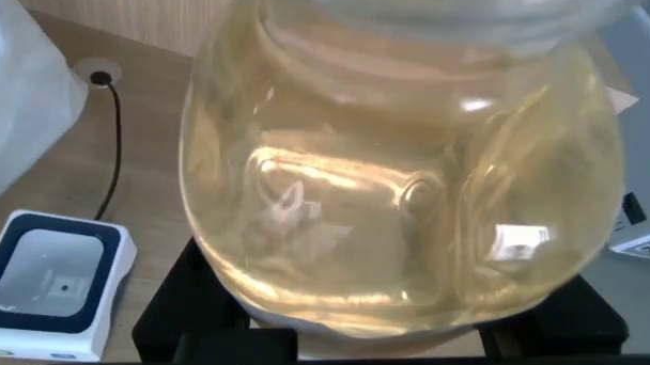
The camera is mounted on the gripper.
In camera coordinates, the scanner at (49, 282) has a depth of 28 centimetres.
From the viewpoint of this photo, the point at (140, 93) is 47 centimetres away.
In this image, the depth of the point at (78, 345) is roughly 27 centimetres.
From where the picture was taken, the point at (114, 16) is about 47 centimetres away.
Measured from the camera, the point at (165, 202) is 41 centimetres away.
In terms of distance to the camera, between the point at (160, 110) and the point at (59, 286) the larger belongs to the point at (160, 110).
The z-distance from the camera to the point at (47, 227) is 30 centimetres.
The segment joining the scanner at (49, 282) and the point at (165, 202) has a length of 15 centimetres.
